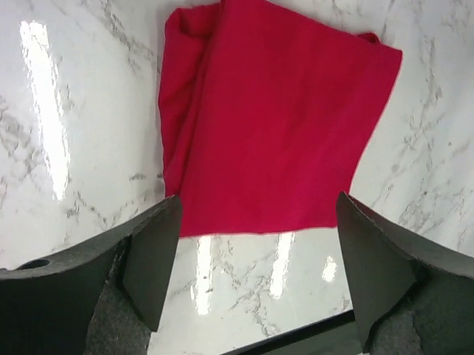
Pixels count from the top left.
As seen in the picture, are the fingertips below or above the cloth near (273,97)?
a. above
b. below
b.
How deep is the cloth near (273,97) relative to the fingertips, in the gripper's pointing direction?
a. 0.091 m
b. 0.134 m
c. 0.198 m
b.
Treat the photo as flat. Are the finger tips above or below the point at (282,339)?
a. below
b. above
b.
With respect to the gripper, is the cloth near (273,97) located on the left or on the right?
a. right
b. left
a.
